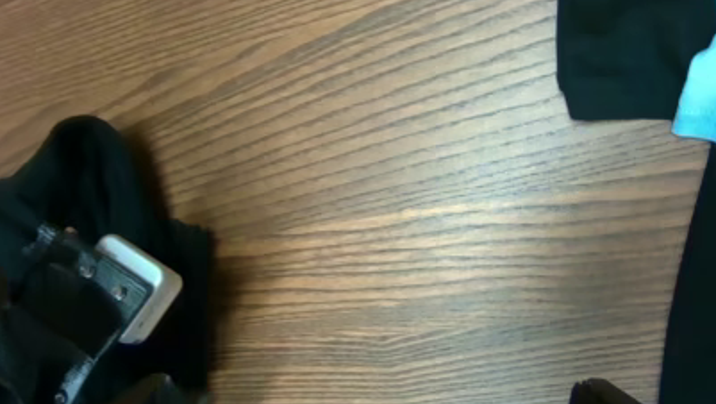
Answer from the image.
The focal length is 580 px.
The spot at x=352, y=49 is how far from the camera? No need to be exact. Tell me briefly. It's about 0.34 m away.
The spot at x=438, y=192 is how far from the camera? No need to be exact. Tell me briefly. It's about 0.33 m away.
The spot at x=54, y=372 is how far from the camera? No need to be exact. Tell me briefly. It's about 0.26 m away.
